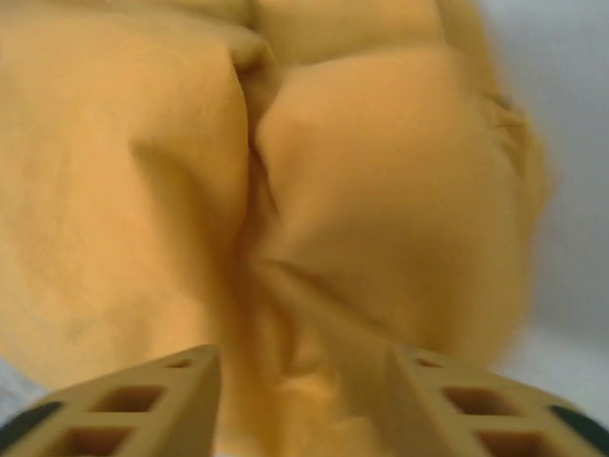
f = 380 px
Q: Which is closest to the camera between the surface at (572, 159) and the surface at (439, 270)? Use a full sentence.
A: Of the surface at (572, 159) and the surface at (439, 270), nearest the camera position is the surface at (439, 270).
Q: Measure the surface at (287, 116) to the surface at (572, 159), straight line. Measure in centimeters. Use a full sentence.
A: The direct distance between the surface at (287, 116) and the surface at (572, 159) works out to 11cm.
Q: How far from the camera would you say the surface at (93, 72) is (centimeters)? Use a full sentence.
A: The surface at (93, 72) has a depth from the camera of 12cm.
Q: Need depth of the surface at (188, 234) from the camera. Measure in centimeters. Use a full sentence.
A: From the viewpoint of this photo, the surface at (188, 234) is 11cm away.
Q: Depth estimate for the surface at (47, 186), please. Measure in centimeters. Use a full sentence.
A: The camera sees the surface at (47, 186) at a depth of 13cm.
